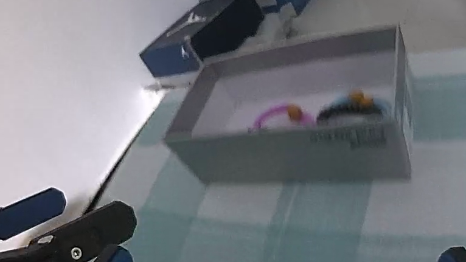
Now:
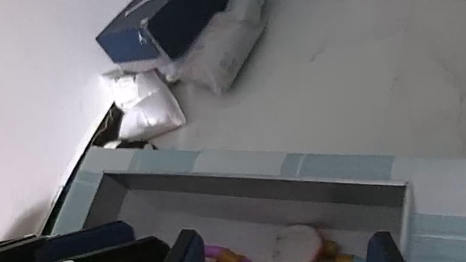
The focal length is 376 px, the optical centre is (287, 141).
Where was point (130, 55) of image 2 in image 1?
[171, 69]
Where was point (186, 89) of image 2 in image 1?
hidden
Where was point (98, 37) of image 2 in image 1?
[141, 54]
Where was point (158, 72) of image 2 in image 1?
hidden
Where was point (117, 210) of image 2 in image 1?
[212, 90]
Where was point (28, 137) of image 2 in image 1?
[74, 135]
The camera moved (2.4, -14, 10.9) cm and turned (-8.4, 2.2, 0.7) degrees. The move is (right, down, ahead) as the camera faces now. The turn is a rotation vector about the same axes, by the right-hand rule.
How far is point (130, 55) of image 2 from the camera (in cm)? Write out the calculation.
Match in image 1: (171, 69)
Lens distortion: too large to triangulate
Estimated depth ≈ 92.7 cm
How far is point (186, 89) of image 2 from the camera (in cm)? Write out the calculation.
Match in image 1: hidden, so can't triangulate
Estimated depth ≈ 103.8 cm
